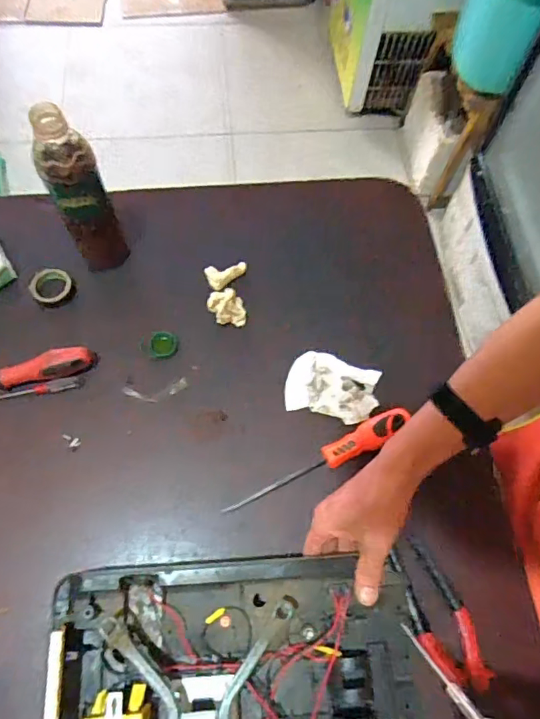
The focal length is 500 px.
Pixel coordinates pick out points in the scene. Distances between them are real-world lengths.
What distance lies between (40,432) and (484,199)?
1.249 m

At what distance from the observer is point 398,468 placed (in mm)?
443

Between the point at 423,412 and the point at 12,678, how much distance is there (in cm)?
45.5

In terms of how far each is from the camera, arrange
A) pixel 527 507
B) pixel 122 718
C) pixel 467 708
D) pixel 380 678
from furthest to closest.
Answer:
pixel 527 507, pixel 380 678, pixel 122 718, pixel 467 708

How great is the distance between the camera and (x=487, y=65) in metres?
1.318

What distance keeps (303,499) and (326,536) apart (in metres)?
0.136

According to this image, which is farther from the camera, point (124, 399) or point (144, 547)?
point (124, 399)

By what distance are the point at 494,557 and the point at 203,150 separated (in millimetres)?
1498

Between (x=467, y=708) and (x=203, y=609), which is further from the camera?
(x=203, y=609)

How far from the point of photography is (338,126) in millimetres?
1777

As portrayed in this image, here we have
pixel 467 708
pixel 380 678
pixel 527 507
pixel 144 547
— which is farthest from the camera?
pixel 527 507

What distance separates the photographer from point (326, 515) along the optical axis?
469 millimetres

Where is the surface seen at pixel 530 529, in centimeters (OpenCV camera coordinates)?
(29.3, 19.1, 56.1)

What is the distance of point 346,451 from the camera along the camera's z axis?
54.2cm

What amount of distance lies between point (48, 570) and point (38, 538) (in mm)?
34

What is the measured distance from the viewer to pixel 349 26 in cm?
159.8

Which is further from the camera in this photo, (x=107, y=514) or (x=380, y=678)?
(x=107, y=514)

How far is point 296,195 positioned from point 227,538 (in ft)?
1.599

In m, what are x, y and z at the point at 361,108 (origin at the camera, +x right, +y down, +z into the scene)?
(0.319, -0.876, 1.741)

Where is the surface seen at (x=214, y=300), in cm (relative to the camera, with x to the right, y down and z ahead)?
(-6.8, -7.3, 61.3)

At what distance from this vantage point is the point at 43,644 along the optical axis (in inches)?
18.74

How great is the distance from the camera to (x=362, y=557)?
1.465 feet

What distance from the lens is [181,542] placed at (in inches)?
20.45
